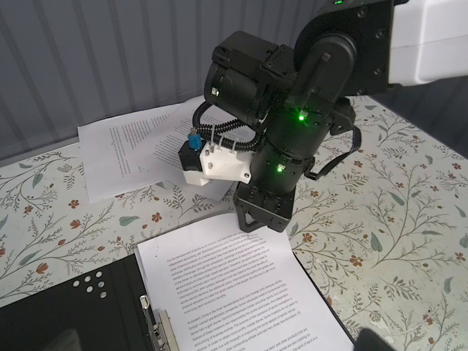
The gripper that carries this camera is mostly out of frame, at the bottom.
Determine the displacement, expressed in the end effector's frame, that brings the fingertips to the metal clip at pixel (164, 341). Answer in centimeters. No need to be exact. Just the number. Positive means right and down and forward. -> (-6, +22, +16)
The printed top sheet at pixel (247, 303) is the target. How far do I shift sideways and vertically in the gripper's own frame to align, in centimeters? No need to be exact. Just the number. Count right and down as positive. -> (+5, +21)
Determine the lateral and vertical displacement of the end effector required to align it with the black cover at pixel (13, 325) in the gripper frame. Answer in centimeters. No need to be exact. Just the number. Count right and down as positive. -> (-25, +21)
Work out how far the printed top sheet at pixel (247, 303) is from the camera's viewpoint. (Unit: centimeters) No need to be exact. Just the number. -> 37
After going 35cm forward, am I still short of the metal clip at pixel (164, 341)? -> No.
